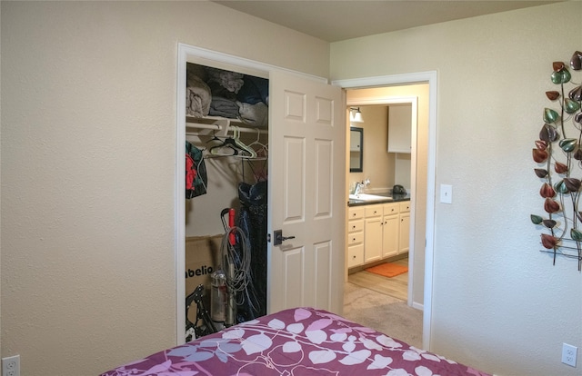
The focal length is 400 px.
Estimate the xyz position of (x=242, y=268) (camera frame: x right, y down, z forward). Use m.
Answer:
(-0.38, 0.63, 3.18)

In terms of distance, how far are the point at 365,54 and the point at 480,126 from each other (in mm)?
1079

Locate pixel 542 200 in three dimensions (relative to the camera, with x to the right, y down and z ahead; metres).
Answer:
(1.53, 0.07, 2.46)

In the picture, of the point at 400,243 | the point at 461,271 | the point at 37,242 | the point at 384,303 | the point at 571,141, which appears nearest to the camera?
the point at 37,242

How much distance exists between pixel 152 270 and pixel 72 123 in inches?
35.6

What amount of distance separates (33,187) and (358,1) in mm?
2055

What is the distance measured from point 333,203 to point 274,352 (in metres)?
1.86

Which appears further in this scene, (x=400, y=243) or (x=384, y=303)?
(x=400, y=243)

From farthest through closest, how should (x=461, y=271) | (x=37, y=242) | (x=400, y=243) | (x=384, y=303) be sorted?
(x=400, y=243)
(x=384, y=303)
(x=461, y=271)
(x=37, y=242)

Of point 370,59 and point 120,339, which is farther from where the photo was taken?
point 370,59

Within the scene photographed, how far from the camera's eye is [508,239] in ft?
8.50

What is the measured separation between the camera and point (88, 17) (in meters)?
2.03

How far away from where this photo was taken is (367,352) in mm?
1601

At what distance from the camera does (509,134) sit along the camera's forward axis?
255cm

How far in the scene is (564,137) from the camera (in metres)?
2.36

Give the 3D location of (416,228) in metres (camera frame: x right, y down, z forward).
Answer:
(1.29, 0.41, 4.13)

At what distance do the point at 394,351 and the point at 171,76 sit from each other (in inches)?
73.6

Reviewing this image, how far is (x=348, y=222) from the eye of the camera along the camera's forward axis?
484 cm

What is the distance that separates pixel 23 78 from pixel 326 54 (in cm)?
226

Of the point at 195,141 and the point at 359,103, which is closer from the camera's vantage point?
the point at 195,141

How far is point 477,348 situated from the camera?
2.72m

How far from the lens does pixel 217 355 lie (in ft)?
5.09

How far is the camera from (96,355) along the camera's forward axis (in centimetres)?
213
